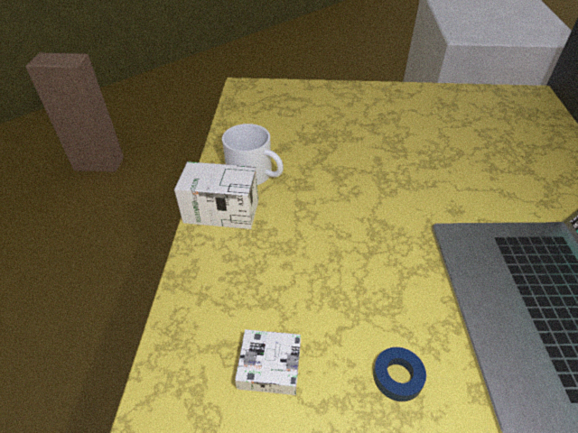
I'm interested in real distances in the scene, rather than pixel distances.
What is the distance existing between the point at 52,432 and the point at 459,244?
53.59 inches

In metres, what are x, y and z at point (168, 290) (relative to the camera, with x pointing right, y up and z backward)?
(-0.180, -0.110, -0.636)

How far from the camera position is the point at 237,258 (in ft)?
2.224

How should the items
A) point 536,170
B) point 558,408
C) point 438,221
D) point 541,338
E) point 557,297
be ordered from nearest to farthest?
point 558,408 < point 541,338 < point 557,297 < point 438,221 < point 536,170

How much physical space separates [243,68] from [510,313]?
2800 millimetres

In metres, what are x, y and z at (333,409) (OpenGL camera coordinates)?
(0.054, -0.233, -0.514)

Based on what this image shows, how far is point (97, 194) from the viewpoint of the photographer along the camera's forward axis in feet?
6.931

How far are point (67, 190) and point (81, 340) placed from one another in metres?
0.890

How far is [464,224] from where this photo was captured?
0.712 meters

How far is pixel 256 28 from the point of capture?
11.373ft

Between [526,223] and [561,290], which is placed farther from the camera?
[526,223]

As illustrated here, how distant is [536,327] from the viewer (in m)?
0.575

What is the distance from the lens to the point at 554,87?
40.85 inches

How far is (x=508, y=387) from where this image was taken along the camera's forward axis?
20.47 inches

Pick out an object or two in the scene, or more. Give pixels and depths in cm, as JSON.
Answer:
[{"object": "box", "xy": [218, 195], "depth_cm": 67.4}, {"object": "mug", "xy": [252, 158], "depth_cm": 75.5}]

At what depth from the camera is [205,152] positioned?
2.861ft

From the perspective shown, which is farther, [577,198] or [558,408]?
[577,198]

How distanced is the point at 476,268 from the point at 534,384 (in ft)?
0.588
